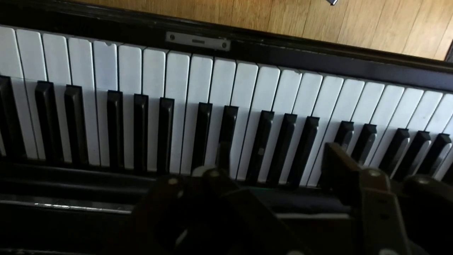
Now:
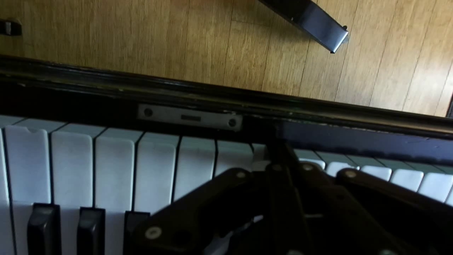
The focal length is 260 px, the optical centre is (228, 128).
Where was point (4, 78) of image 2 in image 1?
[87, 14]
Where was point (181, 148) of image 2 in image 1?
[192, 61]
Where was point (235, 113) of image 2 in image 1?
[225, 38]
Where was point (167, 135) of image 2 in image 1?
[184, 52]
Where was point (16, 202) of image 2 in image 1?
[98, 89]
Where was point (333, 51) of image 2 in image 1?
[333, 4]
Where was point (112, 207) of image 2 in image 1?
[152, 94]
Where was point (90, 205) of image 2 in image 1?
[140, 93]
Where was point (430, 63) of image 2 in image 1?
[429, 17]
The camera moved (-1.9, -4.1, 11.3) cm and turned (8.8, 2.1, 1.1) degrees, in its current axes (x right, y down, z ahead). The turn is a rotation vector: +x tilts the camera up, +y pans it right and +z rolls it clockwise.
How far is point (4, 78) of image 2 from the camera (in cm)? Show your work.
Match in image 1: (87, 14)
Lens distortion: small
With the camera's turn undone = (87, 14) rotated by (-8.8, -2.1, -1.1) degrees = (81, 60)
Shift in x = 81 − 4 = 77 px
Pixels from centre = 81 − 228 = -147 px
Depth = (focal length × move right − pixels from centre × move ahead) / shift = (260 × (-1.9) − (-147) × 11.3) / 77 = (-494 − (-1661.1)) / 77 = 1167.1 / 77 = 15.2 cm
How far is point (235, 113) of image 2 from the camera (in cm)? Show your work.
Match in image 1: (225, 38)
Lens distortion: small
With the camera's turn undone = (225, 38) rotated by (-8.8, -2.1, -1.1) degrees = (214, 81)
Shift in y = 81 − 113 = -32 px
Pixels from centre = 81 − 128 = -47 px
Depth = (focal length × move down − pixels from centre × move ahead) / shift = (260 × (-4.1) − (-47) × 11.3) / (-32) = (-1066 − (-531.1)) / (-32) = -534.9 / (-32) = 16.7 cm
